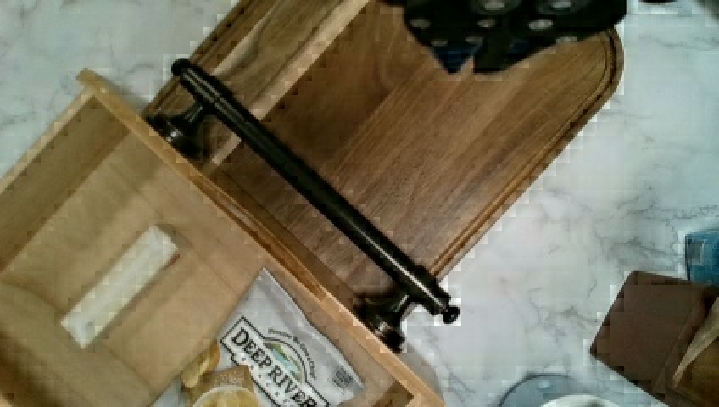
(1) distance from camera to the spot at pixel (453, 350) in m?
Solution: 0.481 metres
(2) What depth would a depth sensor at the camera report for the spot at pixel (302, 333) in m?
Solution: 0.440 metres
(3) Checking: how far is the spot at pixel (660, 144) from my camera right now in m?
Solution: 0.484 metres
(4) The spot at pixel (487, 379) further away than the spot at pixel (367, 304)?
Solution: Yes
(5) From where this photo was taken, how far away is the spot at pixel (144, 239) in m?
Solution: 0.441 metres
